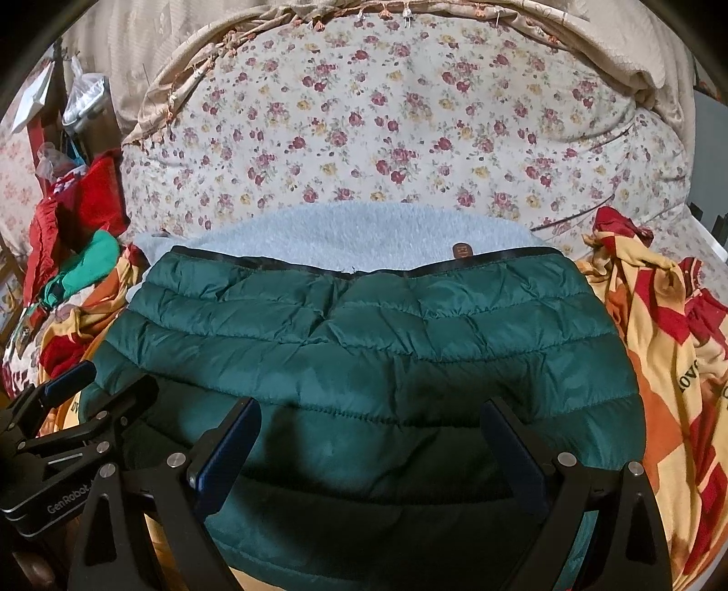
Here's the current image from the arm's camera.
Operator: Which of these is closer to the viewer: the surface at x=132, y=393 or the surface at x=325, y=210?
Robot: The surface at x=132, y=393
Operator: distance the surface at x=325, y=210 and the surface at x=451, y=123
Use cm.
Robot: 27.6cm
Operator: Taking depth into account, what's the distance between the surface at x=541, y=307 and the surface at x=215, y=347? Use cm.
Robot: 23.2cm
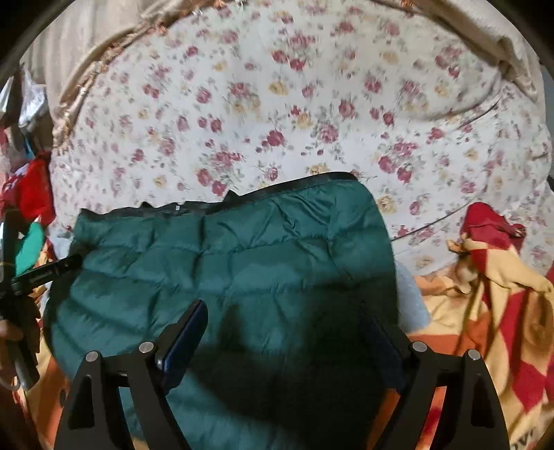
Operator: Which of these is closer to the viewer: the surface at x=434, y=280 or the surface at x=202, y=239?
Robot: The surface at x=202, y=239
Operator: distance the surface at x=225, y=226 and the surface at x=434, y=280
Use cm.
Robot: 27.7cm
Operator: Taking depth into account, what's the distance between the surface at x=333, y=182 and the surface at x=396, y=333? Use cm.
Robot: 13.1cm
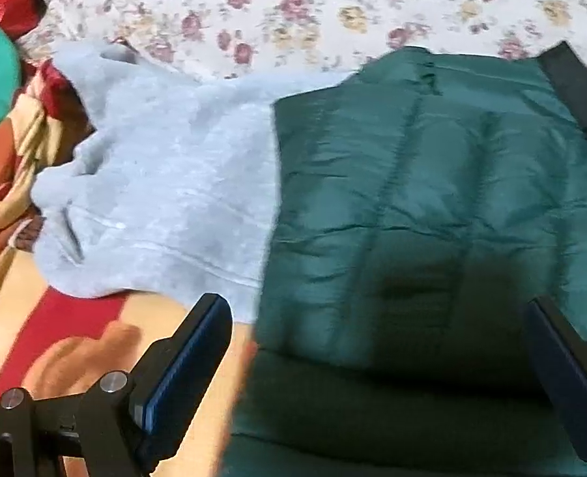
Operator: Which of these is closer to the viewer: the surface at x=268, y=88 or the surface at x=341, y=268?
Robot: The surface at x=341, y=268
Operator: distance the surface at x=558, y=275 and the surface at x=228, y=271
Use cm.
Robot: 18.4cm
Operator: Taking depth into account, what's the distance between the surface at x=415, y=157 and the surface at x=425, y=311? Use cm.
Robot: 8.5cm
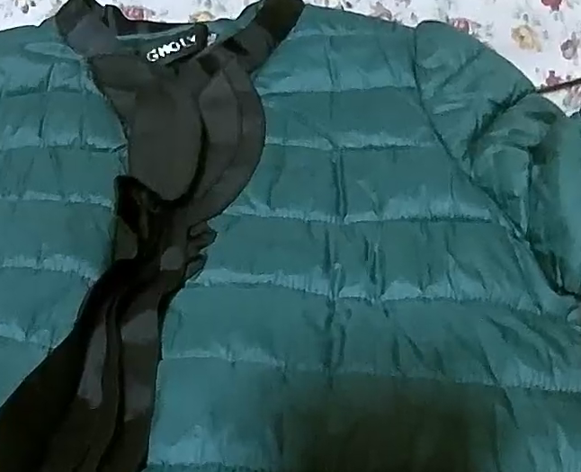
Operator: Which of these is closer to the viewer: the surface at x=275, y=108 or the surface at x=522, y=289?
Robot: The surface at x=522, y=289
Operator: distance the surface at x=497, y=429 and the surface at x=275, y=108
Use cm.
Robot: 23.3cm
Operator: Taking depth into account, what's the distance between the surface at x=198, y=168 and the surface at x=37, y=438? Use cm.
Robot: 17.3cm
